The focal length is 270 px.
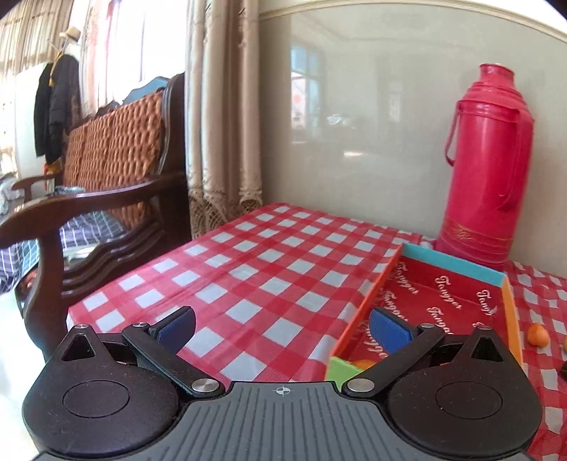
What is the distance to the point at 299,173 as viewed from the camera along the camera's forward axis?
64.1 cm

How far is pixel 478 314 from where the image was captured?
27.1 centimetres

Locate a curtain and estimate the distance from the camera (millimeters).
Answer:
(222, 106), 559 millimeters

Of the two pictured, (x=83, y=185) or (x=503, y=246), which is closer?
(x=503, y=246)

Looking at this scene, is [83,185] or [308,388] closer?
[308,388]

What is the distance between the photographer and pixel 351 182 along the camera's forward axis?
575 millimetres

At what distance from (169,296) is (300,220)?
1.066 ft

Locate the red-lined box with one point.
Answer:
[512, 312]

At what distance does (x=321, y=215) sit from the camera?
1.906 ft

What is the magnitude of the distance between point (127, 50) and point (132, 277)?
1.475 metres

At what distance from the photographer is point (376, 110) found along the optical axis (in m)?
0.485

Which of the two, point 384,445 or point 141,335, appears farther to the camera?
point 141,335

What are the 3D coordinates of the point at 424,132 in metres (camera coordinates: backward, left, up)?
(-0.447, -0.285, 0.227)

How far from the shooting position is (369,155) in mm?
531

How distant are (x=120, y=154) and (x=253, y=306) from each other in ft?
2.848

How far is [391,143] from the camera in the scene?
0.495 m

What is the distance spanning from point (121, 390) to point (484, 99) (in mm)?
465

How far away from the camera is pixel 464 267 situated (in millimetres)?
293

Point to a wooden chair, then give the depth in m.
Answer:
[106,198], 0.508 m

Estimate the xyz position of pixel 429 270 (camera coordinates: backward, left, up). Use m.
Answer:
(-0.325, -0.200, -0.035)
